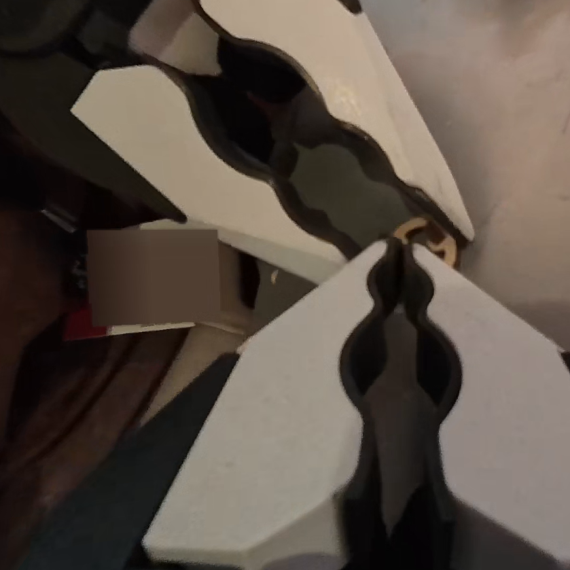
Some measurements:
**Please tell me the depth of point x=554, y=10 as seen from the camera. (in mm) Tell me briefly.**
I'd estimate 157 mm.

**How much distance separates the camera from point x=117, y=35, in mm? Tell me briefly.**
It's 161 mm away.

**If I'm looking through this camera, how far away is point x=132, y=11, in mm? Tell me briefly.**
Point x=132, y=11 sits about 165 mm away.

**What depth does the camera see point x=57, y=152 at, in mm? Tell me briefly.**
It's about 164 mm away.

